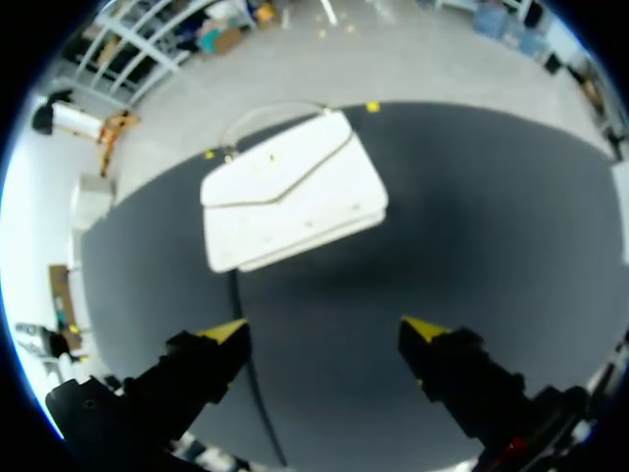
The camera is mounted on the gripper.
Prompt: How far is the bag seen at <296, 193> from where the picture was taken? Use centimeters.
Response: 19.5 cm

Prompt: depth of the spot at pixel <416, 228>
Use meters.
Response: 0.226 m

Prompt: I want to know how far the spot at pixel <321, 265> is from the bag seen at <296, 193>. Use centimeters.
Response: 9.4 cm

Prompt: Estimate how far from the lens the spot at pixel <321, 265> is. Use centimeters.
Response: 24.8 cm

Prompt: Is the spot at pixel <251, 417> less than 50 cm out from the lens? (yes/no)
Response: yes

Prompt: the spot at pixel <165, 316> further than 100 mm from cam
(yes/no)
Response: yes

